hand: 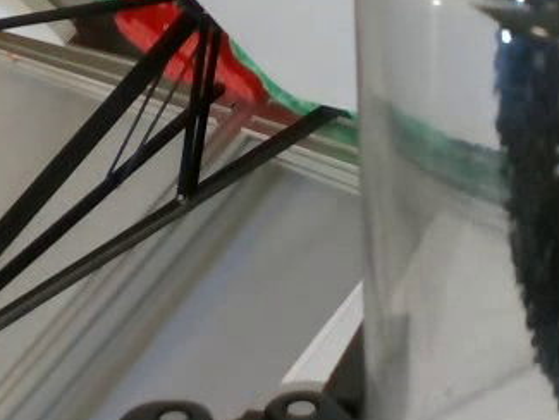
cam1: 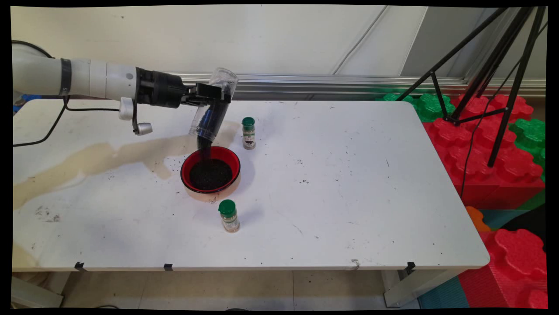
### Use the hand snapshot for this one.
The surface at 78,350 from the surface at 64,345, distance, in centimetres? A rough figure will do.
about 2 centimeters

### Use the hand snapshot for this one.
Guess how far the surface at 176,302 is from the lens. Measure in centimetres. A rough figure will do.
about 119 centimeters

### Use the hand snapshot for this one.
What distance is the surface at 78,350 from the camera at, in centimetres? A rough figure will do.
about 123 centimeters

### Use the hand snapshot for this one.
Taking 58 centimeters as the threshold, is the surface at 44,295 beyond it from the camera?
yes

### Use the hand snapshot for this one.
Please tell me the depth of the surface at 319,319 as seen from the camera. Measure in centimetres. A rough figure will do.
about 103 centimeters

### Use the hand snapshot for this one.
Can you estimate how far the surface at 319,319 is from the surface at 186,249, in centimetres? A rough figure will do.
about 26 centimeters

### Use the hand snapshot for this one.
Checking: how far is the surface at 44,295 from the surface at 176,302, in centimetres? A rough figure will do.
about 30 centimeters

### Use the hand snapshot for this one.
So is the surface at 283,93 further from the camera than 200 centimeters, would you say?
no

